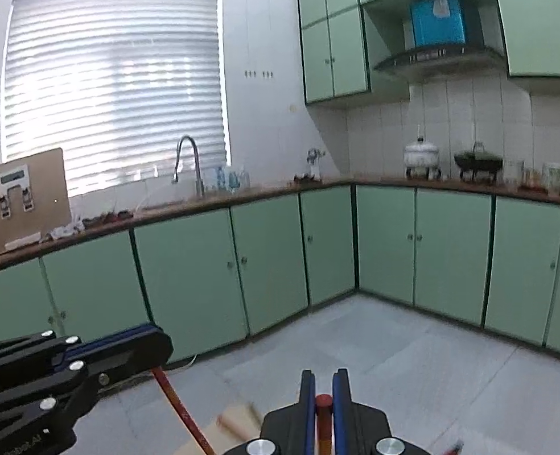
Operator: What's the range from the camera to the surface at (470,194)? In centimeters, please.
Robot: 154 centimeters
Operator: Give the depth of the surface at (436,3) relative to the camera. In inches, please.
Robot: 65 inches
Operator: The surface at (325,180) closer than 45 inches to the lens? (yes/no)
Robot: no
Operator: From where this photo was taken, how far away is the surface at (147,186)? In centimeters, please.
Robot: 199 centimeters
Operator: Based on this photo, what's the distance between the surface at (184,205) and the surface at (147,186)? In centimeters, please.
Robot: 49 centimeters
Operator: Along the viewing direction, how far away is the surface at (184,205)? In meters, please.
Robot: 1.66 meters
